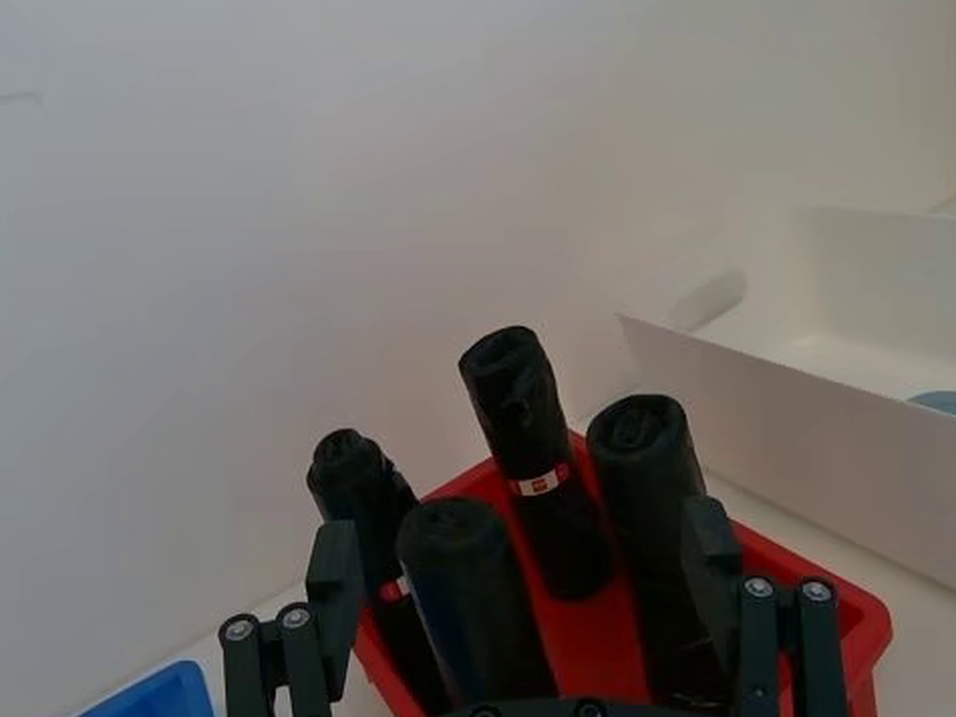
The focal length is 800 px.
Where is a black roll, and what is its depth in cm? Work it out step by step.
Location: (506, 367)
Edges: (506, 477), (572, 452)
Size in pixels = sqrt((572 - 506)^2 + (477 - 452)^2) = 71 px
Physical size ≈ 3.7 cm
Distance = focal length * physical size / size in pixels = 800 * 3.7 / 71 = 41.7 cm
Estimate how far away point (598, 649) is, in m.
0.419
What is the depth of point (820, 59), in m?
0.694
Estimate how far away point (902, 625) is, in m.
0.384
